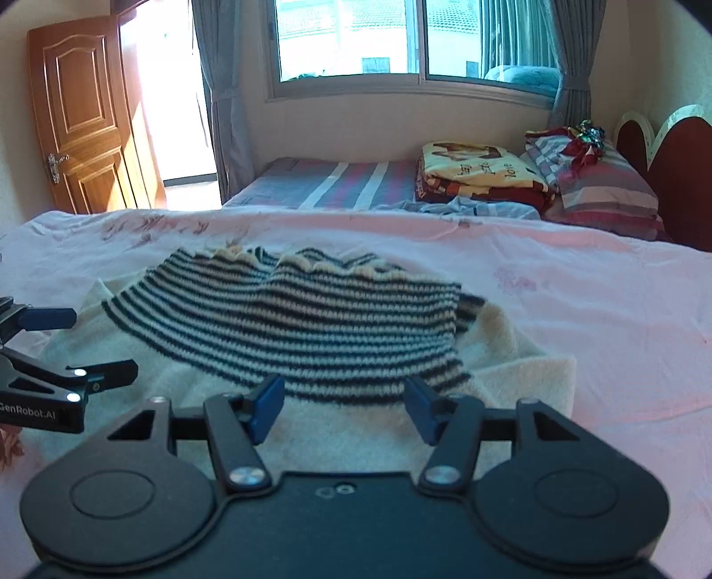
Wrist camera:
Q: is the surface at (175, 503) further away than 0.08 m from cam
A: Nope
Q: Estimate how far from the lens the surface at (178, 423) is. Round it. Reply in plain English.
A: Estimated at 0.08 m.
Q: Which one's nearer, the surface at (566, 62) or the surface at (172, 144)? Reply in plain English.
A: The surface at (566, 62).
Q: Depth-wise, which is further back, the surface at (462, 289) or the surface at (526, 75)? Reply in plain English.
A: It would be the surface at (526, 75).
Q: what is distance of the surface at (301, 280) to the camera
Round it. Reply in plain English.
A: 0.26 m from the camera.
